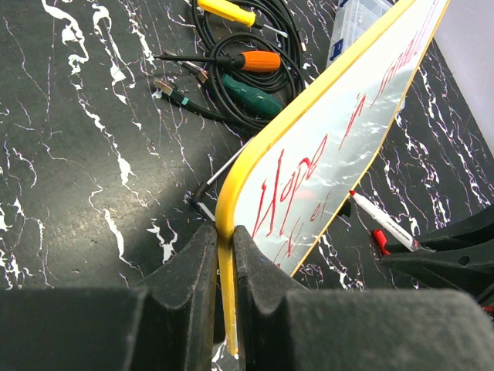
### Given that the marker near (390, 224) won't move, must the board near (279, 169) go left or right to reach it?
Right.

### What is the depth of the marker near (390, 224) relative to the board near (279, 169), as seen from the camera: farther or closer?
Farther.

